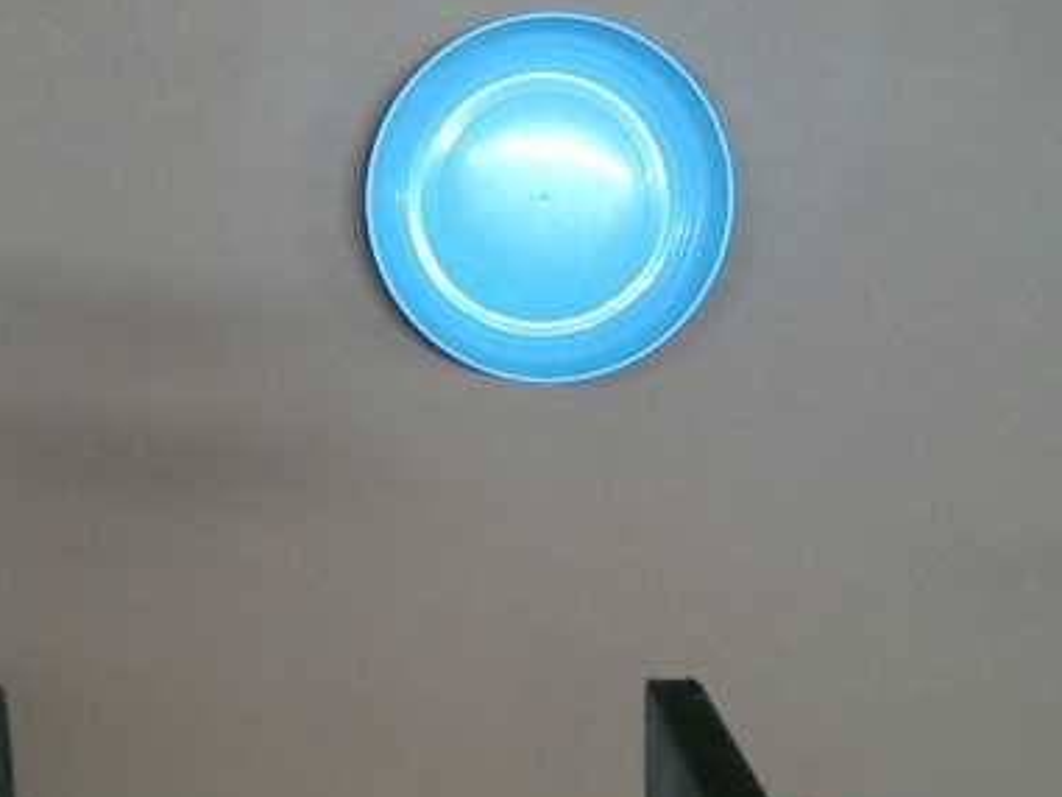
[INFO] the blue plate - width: 0.197 metres
